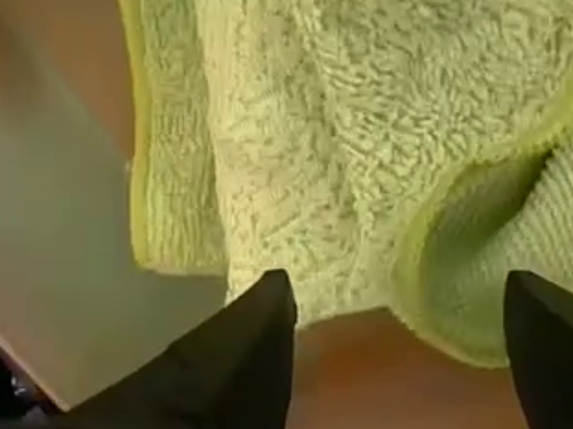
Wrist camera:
Where along the depth axis is the spot at pixel column 551, row 229, counting from the camera in m? Answer: 0.112 m.
What's the z-distance of the spot at pixel column 520, row 383 from the camera in m? Answer: 0.103 m.
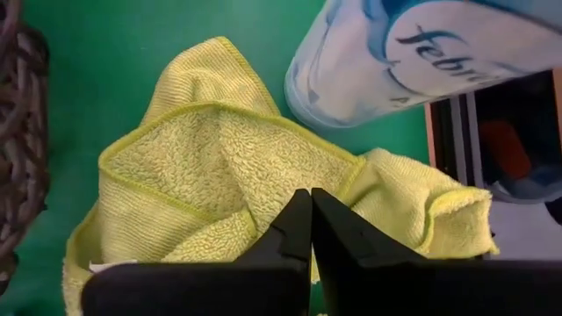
Where along the depth axis is the spot at pixel column 50, row 165, counting from the camera in m? Answer: 0.164 m.
What's the z-distance of the spot at pixel column 215, row 242 from the camera in m? Answer: 0.158 m.
